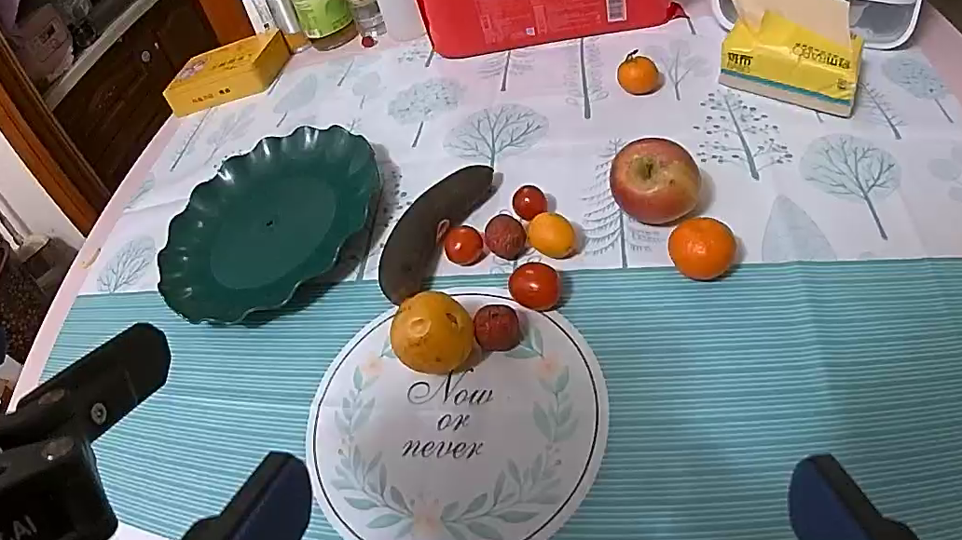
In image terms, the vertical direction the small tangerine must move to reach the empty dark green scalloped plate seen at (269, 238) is down.
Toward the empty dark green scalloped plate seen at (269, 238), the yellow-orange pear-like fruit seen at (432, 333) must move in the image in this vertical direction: up.
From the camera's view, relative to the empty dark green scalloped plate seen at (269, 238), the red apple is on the right.
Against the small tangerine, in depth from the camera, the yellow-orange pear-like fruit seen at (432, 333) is closer.
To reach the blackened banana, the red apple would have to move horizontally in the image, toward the left.
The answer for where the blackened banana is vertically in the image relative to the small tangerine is down.
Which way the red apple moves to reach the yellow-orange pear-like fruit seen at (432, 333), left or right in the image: left.
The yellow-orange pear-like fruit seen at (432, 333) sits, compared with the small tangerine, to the left in the photo.
